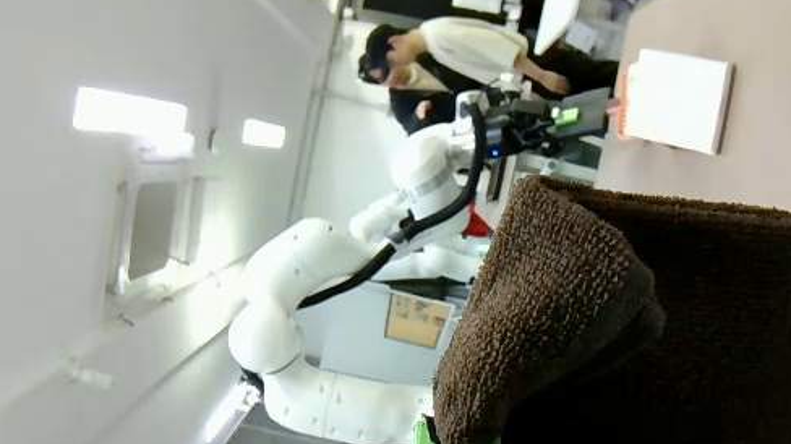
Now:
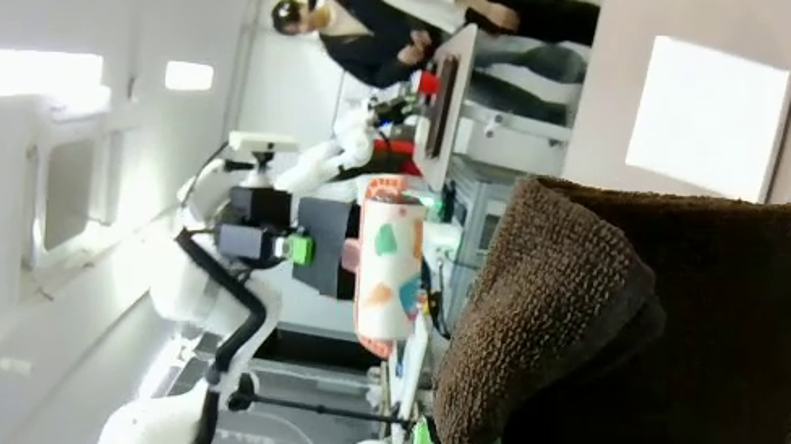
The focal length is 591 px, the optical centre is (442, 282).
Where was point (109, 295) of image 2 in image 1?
[185, 331]
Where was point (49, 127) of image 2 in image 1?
[138, 165]
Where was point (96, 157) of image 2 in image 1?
[178, 200]
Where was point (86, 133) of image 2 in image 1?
[171, 176]
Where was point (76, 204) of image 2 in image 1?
[159, 242]
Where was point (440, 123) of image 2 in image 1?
[498, 173]
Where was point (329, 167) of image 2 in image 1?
[399, 212]
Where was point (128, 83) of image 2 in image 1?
[209, 134]
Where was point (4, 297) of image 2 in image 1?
[89, 316]
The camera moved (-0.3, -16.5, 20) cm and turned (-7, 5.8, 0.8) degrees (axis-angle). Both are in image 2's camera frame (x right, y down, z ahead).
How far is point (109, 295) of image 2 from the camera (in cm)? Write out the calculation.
In image 1: (185, 331)
Lens distortion: too large to triangulate
Estimated depth ≈ 319.9 cm
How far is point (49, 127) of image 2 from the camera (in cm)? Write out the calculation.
In image 1: (138, 165)
Lens distortion: too large to triangulate
Estimated depth ≈ 220.3 cm
